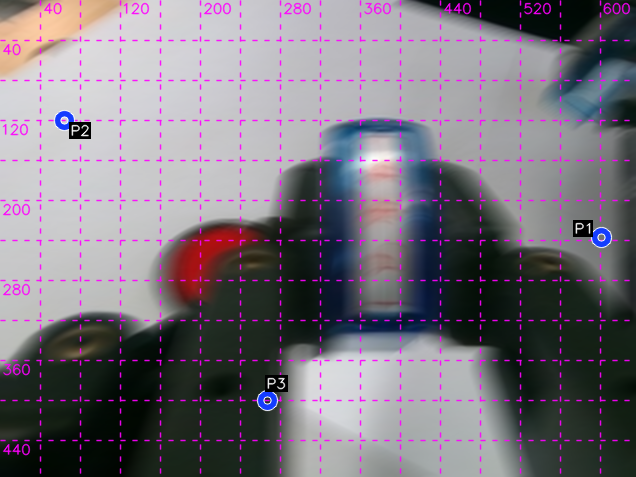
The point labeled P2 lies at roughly 13.5 inches from the camera.
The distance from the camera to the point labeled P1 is 11.9 inches.
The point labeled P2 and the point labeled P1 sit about 16.3 inches from each other.
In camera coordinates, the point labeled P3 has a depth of 2.0 inches.
